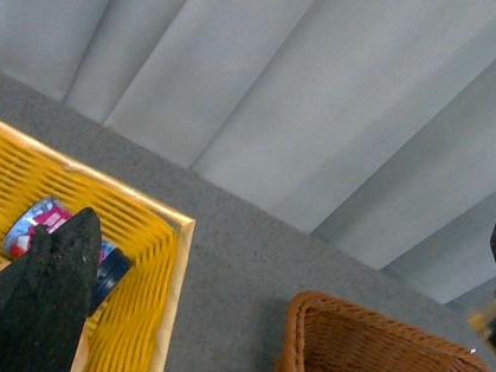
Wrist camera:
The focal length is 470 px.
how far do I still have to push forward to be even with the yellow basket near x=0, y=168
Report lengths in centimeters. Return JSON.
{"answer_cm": 20.6}
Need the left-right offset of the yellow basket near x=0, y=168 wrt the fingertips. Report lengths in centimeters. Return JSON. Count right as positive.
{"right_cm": -18.9}
